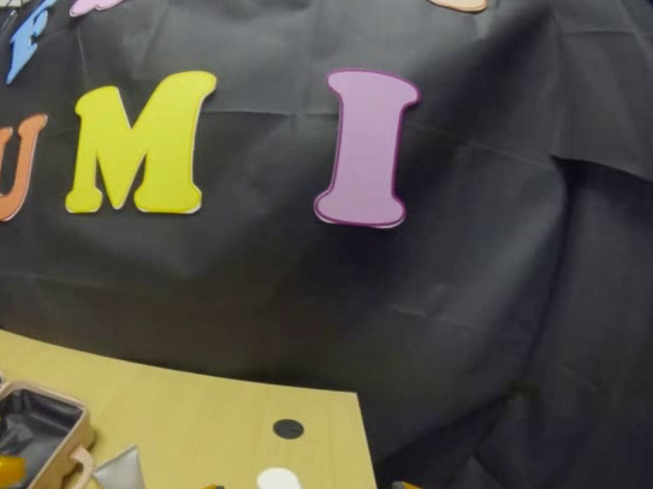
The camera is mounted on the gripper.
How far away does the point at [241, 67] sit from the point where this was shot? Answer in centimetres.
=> 70.3 cm.
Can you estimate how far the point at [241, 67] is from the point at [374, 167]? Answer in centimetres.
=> 34.7 cm.
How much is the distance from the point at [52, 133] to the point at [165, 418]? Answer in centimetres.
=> 75.7 cm.
